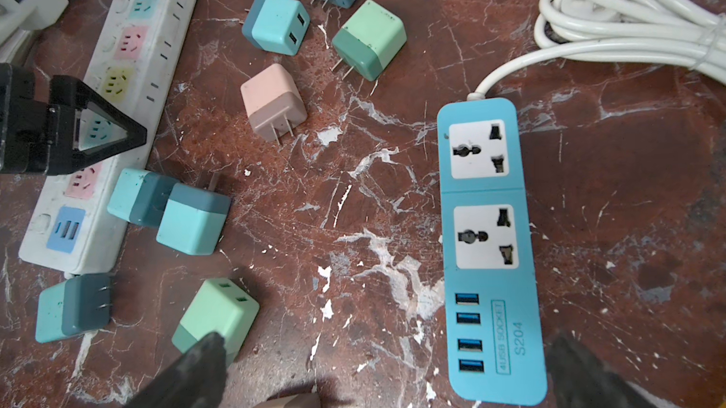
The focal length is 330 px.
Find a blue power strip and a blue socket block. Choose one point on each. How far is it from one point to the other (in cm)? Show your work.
Blue power strip: pixel (496, 355), depth ~ 17.2 cm
Blue socket block: pixel (275, 27), depth ~ 27.8 cm
Difference in the image plane ~ 25.5 cm
Depth difference = 27.8 - 17.2 = 10.6 cm
Total distance = sqrt(difference in the image plane**2 + depth difference**2) = sqrt(25.5**2 + 10.6**2) = 27.6 cm
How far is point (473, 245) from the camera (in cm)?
18.9
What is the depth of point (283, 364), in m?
0.231
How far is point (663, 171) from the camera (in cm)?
20.1
